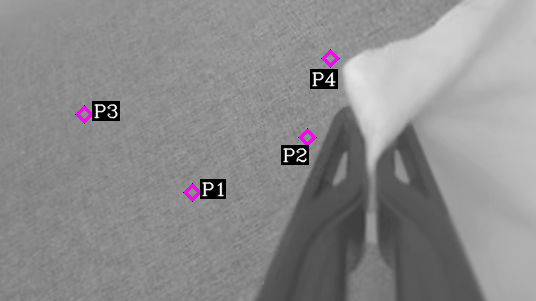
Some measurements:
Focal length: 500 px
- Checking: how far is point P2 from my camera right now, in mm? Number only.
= 215
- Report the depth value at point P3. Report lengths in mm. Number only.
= 276
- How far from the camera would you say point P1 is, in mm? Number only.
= 231
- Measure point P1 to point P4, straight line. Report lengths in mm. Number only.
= 84
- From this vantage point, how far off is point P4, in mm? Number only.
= 223
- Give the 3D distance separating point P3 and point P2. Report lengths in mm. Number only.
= 124
